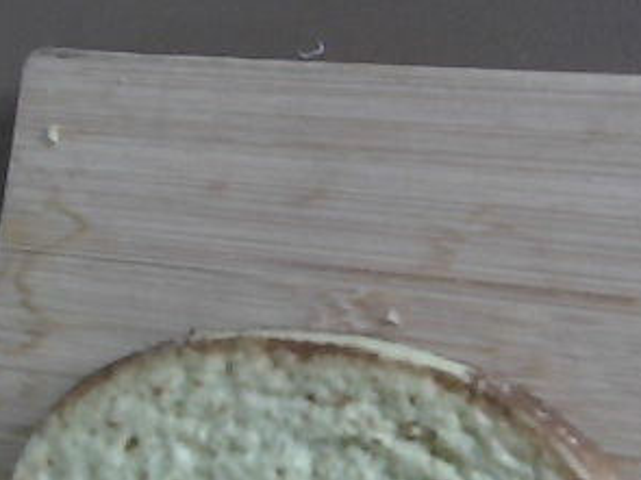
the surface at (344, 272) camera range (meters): 0.177
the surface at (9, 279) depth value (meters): 0.196
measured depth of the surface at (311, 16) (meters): 0.207
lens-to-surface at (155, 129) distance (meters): 0.193
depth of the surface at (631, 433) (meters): 0.158
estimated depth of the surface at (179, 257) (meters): 0.186
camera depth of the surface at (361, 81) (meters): 0.182
